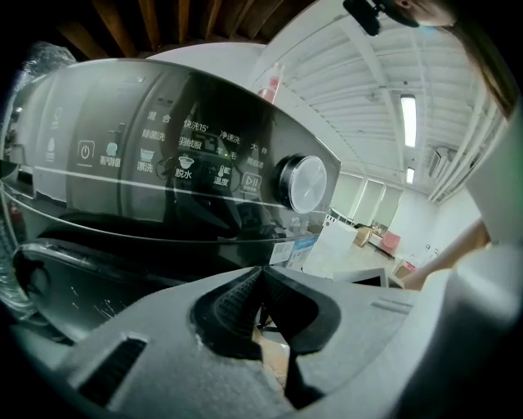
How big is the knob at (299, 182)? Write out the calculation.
Actual span ~ 5.9 cm
Opposite edges: (297, 212), (302, 155)
Span in the image = sqrt((302 - 297)**2 + (212 - 155)**2) = 57 px
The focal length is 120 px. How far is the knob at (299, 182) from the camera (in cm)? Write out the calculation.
Depth = focal length * actual span / span in the image = 120 * 5.9 / 57 = 12.4 cm
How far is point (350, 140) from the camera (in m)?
2.837
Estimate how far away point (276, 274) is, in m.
0.090
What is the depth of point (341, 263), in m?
2.179
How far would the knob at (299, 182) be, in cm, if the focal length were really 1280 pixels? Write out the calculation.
Depth = focal length * actual span / span in the image = 1280 * 5.9 / 57 = 132.5 cm
